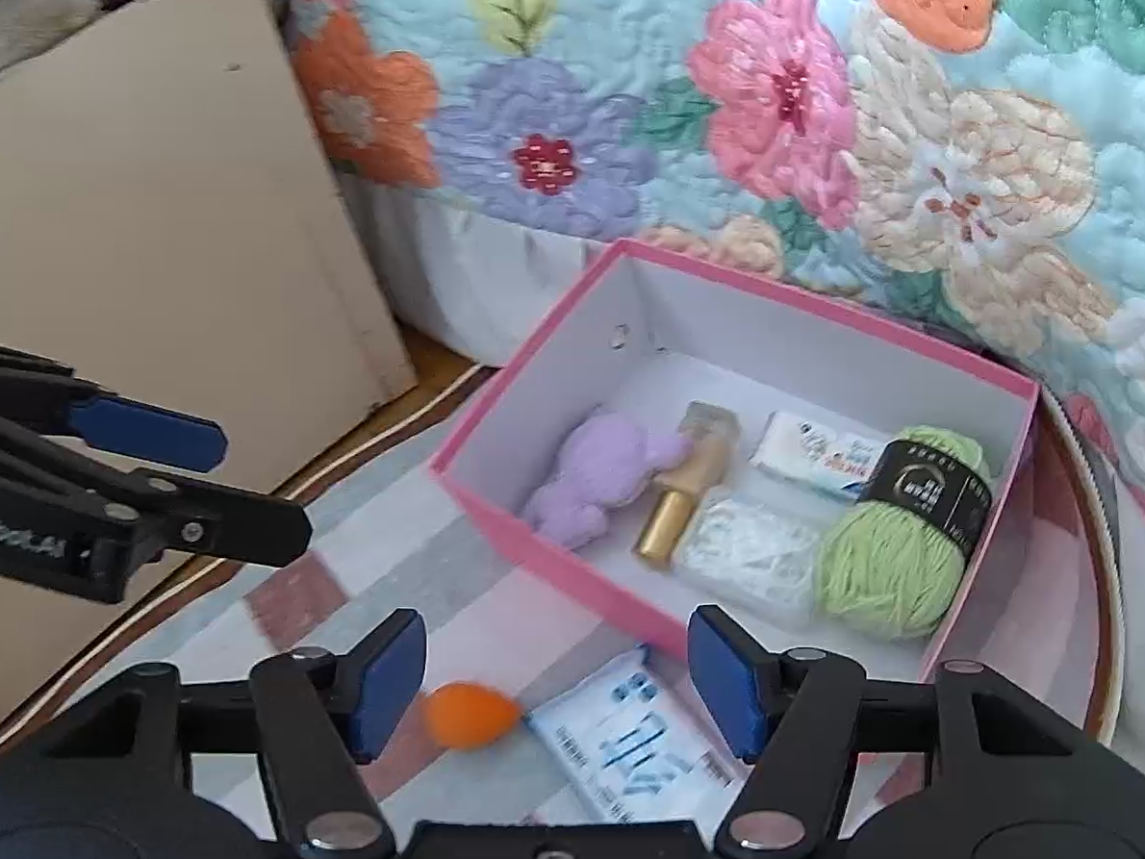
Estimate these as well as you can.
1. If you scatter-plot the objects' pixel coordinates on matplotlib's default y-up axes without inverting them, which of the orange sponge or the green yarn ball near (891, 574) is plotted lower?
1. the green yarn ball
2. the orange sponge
1
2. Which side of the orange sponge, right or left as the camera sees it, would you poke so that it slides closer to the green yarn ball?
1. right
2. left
2
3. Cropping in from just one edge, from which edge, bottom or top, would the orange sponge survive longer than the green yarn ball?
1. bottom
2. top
2
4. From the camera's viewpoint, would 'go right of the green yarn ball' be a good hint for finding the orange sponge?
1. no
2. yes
1
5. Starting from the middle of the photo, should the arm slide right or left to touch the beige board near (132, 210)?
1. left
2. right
1
